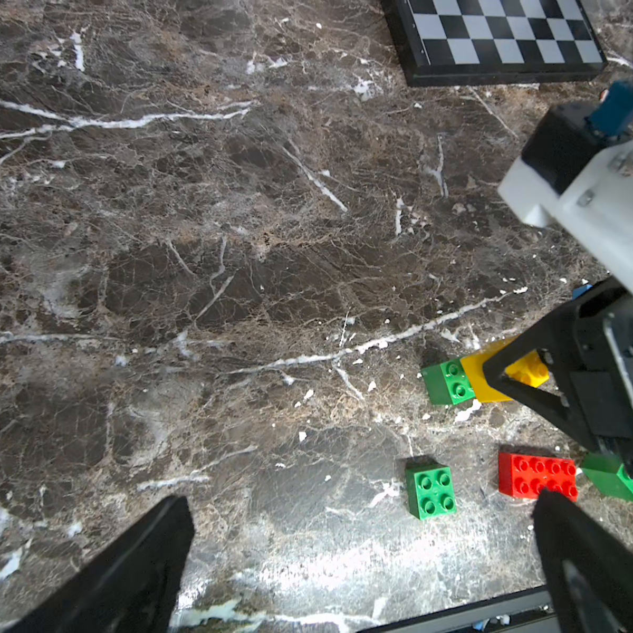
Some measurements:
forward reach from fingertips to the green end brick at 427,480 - 12.8 cm
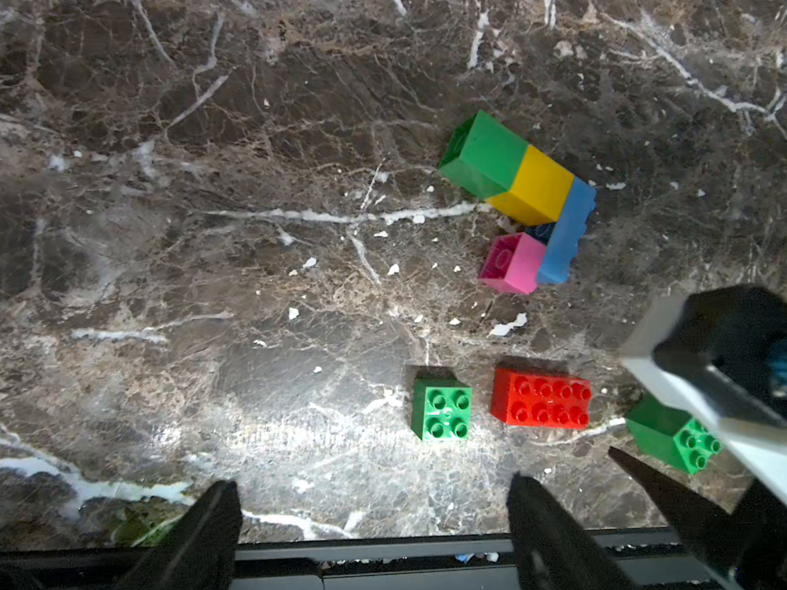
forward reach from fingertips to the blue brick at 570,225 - 17.0 cm
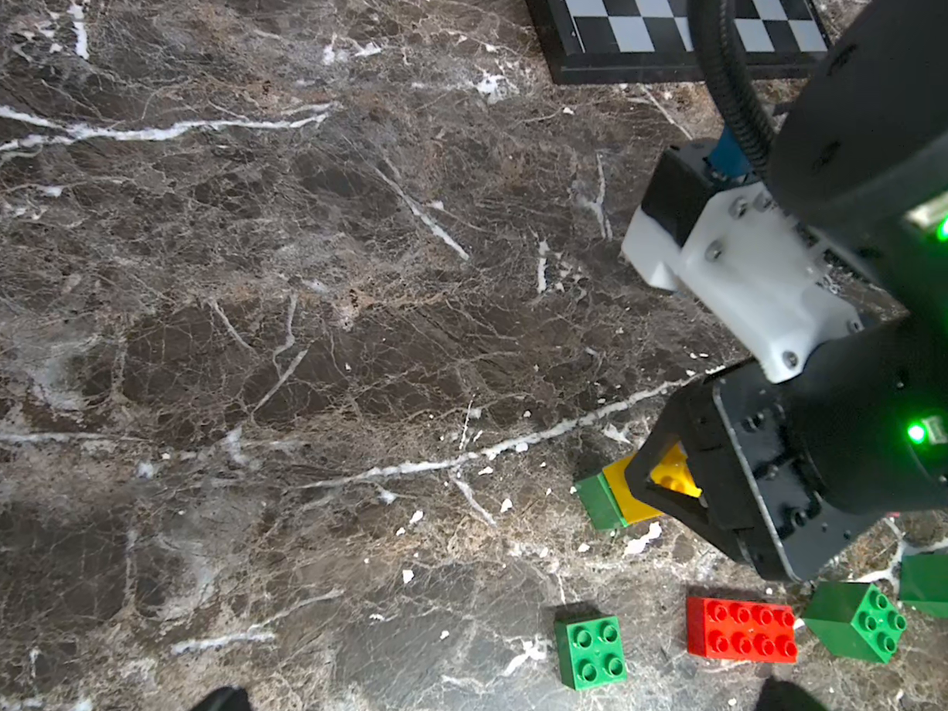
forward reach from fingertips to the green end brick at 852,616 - 16.8 cm
